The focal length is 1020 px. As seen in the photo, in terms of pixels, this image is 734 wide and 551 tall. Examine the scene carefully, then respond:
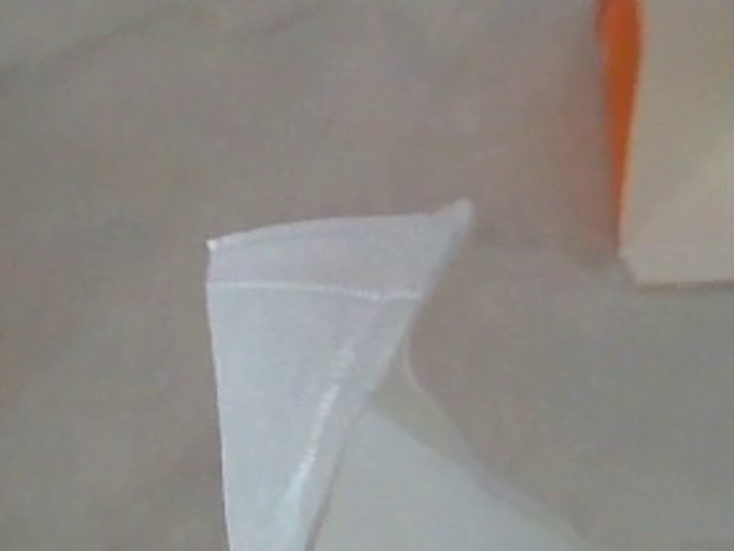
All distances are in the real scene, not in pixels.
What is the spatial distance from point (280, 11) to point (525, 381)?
0.189 meters

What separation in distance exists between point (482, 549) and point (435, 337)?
81 mm

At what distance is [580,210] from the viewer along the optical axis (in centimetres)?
40.4

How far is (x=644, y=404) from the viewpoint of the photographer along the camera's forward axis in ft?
1.233

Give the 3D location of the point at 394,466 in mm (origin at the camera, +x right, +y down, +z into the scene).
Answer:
(10, 70, 368)

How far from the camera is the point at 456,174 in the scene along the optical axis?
0.412 meters

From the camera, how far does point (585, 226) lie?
1.318 ft

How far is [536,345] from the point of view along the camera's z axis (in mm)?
385

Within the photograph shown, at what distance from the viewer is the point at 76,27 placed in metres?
0.445

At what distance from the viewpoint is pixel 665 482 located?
1.197 ft

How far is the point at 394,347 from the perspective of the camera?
0.385m

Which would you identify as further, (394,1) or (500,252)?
(394,1)

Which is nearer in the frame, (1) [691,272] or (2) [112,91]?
(1) [691,272]

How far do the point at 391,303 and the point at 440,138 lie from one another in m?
0.073

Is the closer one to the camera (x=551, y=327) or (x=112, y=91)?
(x=551, y=327)

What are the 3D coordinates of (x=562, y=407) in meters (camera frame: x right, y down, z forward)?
(0.070, 0.048, 0.376)

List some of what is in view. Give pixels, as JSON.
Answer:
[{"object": "white coffee filter", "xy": [329, 415]}]

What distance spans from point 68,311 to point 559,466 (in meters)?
0.197
